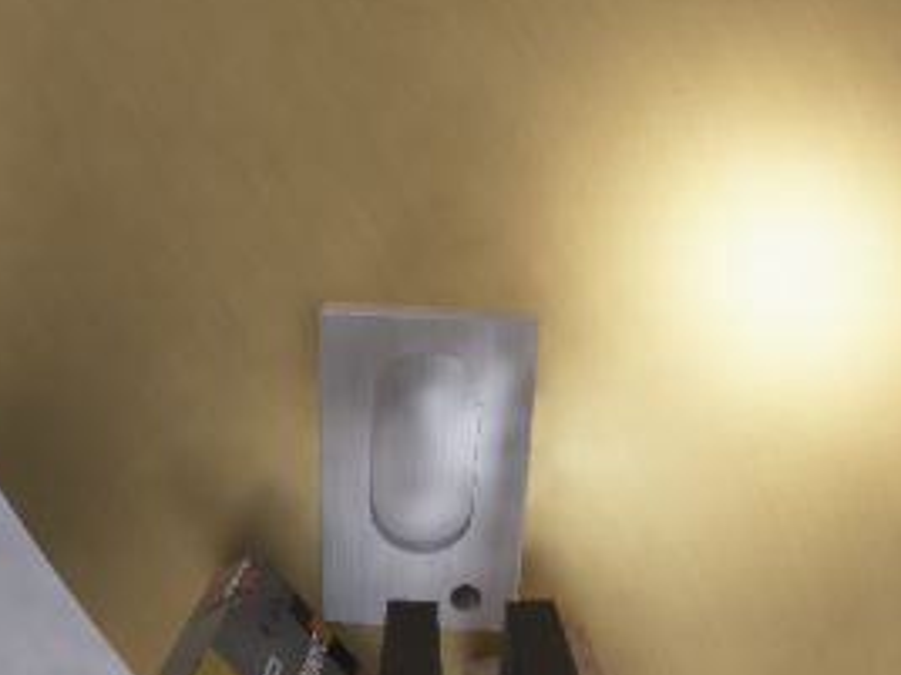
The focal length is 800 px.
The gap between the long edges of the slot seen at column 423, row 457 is 2.1cm.
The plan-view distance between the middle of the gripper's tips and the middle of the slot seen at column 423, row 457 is 2.2cm.
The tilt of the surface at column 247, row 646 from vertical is 0 deg.
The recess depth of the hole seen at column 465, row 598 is 0.7cm.
